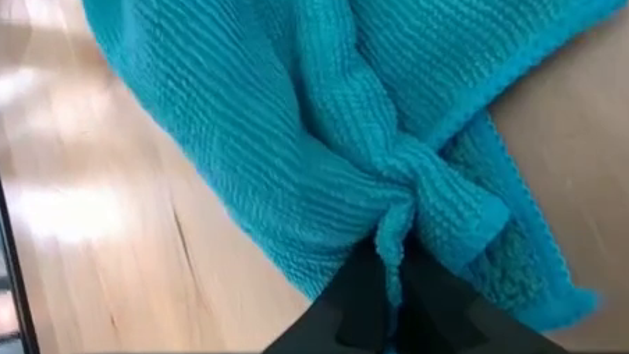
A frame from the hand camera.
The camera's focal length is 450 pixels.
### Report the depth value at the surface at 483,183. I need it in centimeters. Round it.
Somewhere near 10 centimeters.

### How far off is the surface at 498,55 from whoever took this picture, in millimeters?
94 millimeters from the camera.

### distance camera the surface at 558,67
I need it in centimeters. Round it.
Roughly 9 centimeters.

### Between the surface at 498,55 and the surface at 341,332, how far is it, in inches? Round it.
I get 3 inches.

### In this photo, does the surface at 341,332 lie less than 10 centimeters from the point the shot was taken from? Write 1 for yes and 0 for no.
1

